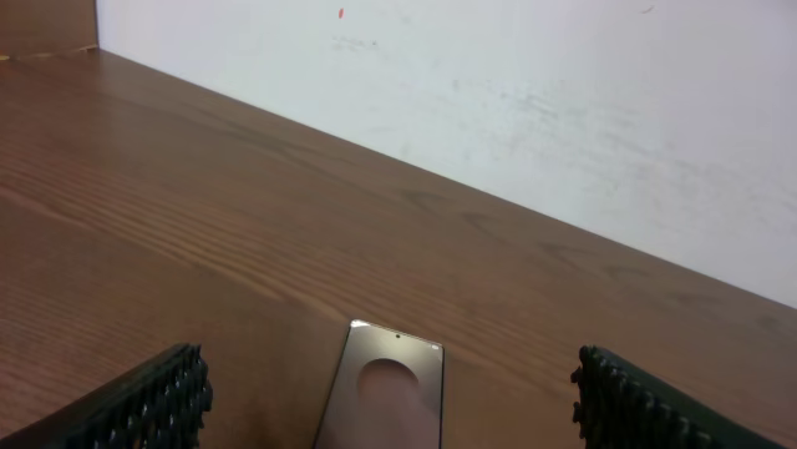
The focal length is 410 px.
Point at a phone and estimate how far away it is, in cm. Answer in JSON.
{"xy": [382, 413], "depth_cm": 26.5}
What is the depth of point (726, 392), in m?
0.405
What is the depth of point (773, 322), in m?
0.582
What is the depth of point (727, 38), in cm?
49.5
